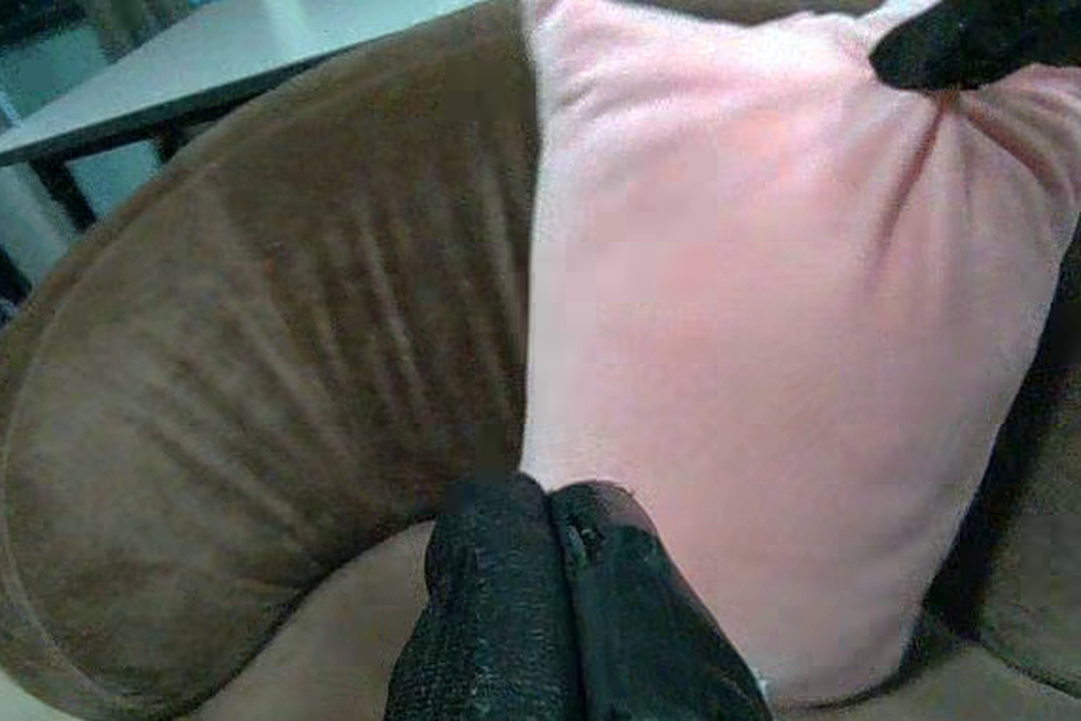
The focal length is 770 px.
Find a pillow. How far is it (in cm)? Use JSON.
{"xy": [797, 260], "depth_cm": 32.5}
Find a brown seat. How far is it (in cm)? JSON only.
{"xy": [212, 436], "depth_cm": 58.9}
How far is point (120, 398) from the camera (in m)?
0.557
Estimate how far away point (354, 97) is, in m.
0.580
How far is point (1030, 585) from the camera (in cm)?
41.9
